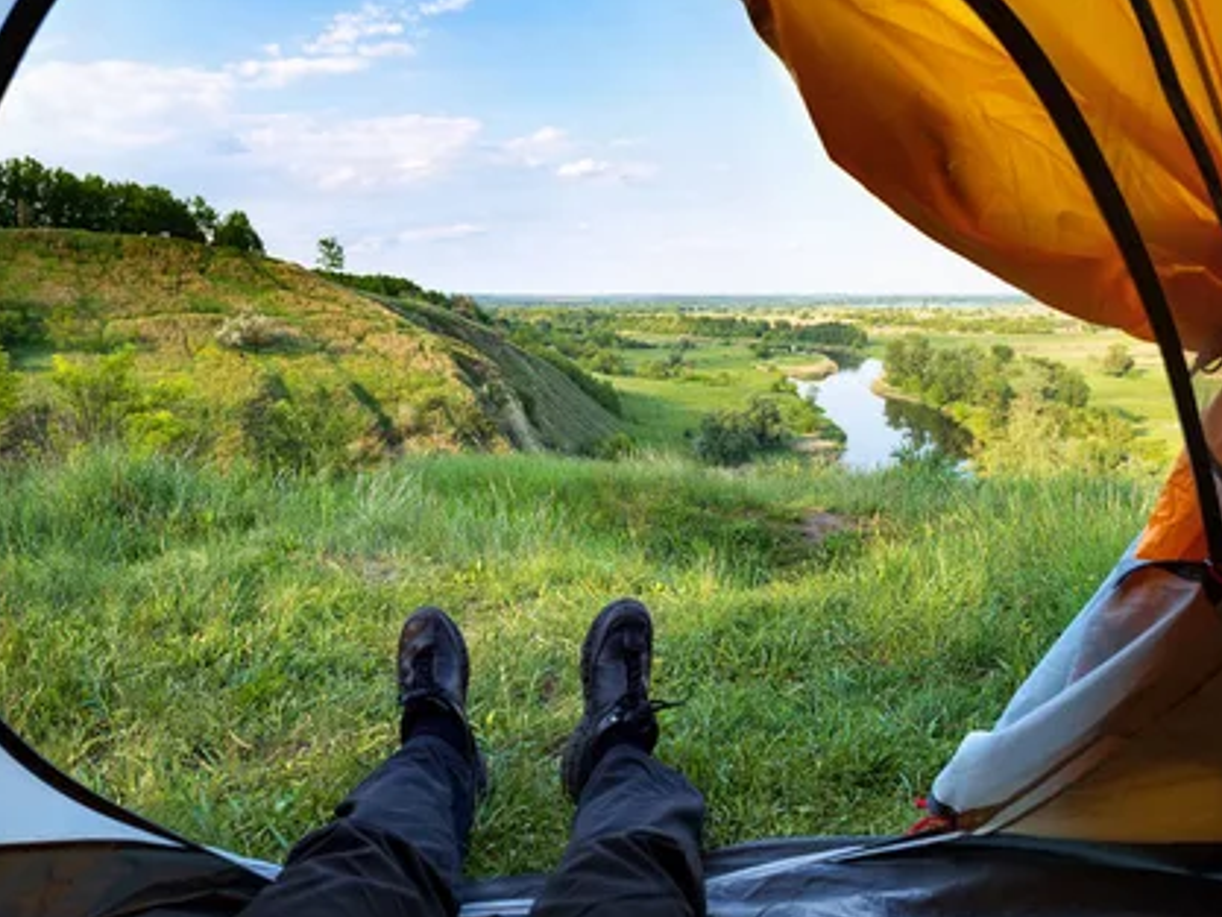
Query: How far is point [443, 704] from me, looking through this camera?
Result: 1.48 m
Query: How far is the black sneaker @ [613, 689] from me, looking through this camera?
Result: 1.51 m
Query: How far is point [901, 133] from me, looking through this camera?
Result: 1.32 m
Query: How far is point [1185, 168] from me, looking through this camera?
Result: 1.23 m
